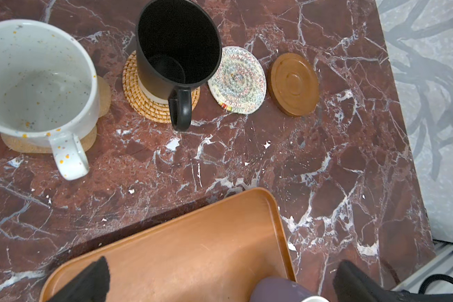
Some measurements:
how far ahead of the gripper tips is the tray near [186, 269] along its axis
14.4 centimetres
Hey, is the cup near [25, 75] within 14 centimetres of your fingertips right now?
no
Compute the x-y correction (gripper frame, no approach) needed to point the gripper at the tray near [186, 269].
left: 4.4 centimetres, then down: 19.2 centimetres
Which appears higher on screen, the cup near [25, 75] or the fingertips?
the cup near [25, 75]
